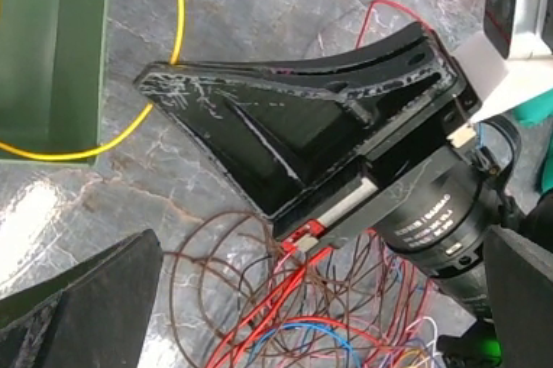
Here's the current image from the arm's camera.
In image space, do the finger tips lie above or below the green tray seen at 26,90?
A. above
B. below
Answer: B
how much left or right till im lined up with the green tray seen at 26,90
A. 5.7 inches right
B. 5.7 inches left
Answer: B
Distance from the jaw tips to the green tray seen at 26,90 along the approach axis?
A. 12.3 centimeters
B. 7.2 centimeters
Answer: A
